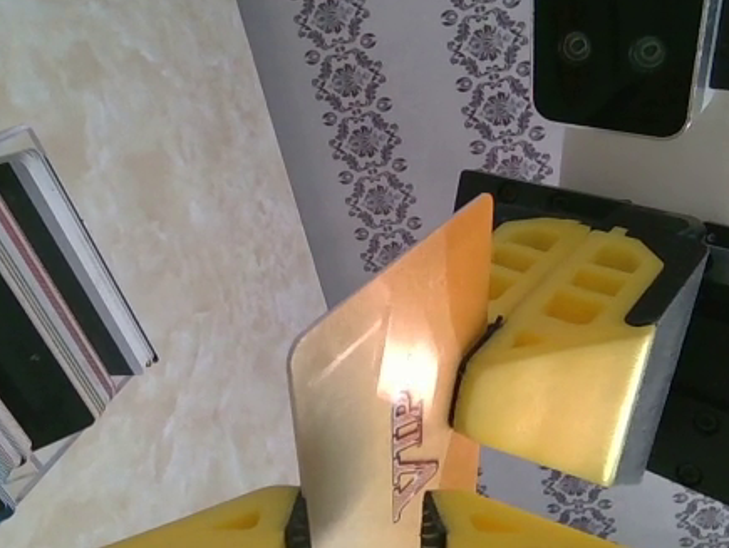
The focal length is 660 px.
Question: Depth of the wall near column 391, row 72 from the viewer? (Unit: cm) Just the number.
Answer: 61.7

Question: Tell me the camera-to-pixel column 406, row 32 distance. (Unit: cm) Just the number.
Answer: 60.2

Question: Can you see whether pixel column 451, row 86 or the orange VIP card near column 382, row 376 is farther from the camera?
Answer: pixel column 451, row 86

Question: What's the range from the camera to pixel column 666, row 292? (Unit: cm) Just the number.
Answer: 13.5

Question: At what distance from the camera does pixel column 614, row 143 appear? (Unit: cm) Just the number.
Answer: 18.9

